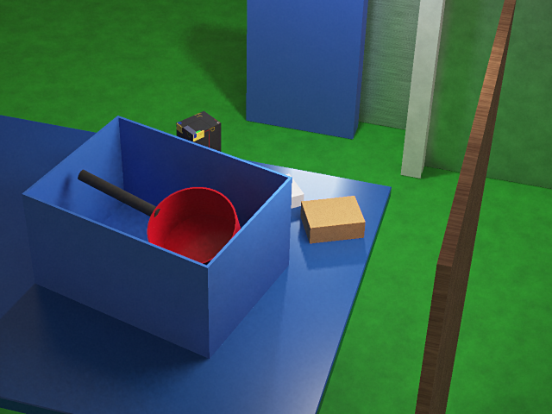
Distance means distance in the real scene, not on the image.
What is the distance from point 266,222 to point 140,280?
256mm

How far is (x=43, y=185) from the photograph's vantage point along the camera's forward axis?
211.5cm

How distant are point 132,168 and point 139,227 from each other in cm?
12.2

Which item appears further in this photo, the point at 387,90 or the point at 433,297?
the point at 387,90

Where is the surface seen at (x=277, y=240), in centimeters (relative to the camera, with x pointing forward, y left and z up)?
(216.6, -0.2, -6.3)

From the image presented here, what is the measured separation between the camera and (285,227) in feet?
7.166

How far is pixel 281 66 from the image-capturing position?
3.853 meters

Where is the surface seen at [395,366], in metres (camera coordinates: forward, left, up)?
(3.108, -0.328, -0.439)

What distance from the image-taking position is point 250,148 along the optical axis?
12.796 ft

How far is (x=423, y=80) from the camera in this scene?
3.553m

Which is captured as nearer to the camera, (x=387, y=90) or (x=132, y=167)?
(x=132, y=167)

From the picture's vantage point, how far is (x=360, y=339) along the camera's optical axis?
3189mm

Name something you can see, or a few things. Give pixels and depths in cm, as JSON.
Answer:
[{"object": "box", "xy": [332, 219], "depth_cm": 231.5}]

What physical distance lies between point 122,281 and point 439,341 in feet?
2.267

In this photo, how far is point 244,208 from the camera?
2234mm

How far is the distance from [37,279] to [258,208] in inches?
17.69

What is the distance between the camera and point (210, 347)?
6.716ft
